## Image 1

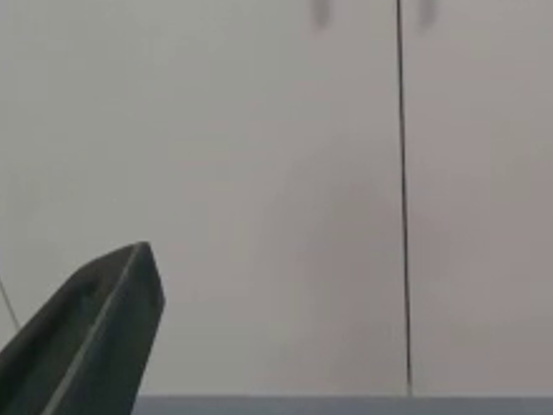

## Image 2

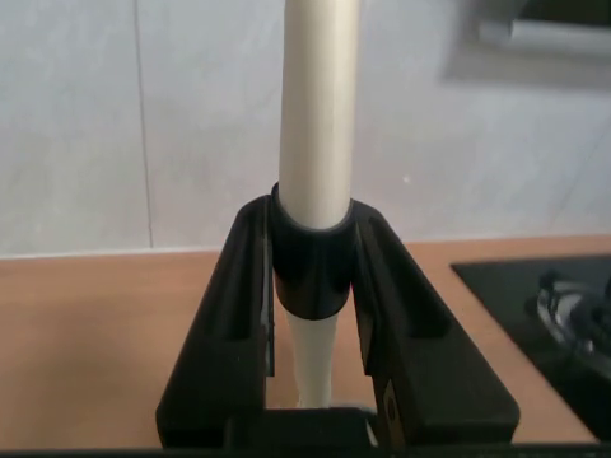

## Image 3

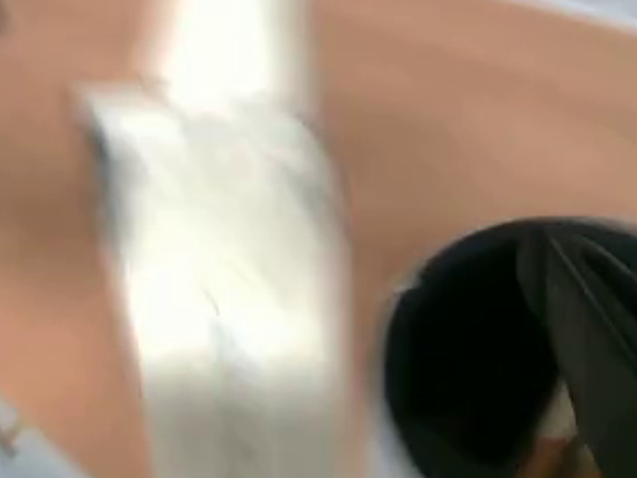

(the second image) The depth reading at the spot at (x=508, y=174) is 0.685 metres.
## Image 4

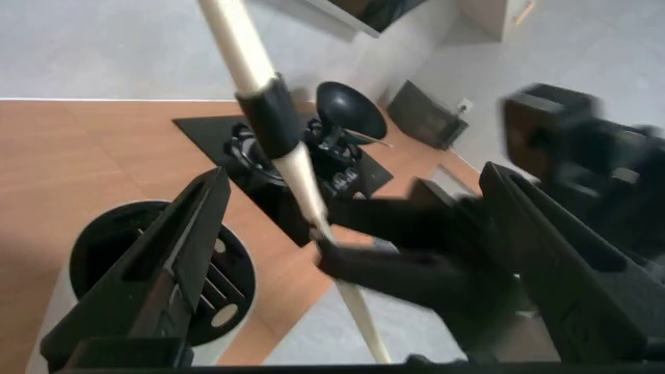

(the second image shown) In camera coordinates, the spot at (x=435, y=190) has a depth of 0.664 metres.
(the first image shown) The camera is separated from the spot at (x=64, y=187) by 0.808 metres.
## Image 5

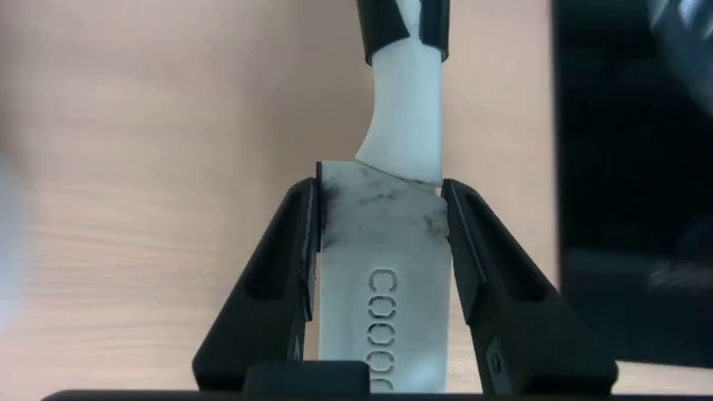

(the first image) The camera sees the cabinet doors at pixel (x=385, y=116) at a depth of 0.726 metres.
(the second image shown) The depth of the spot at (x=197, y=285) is 0.602 metres.
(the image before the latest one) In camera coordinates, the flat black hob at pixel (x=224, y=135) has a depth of 0.863 metres.
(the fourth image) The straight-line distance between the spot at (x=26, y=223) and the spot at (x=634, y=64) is 1.843 metres.
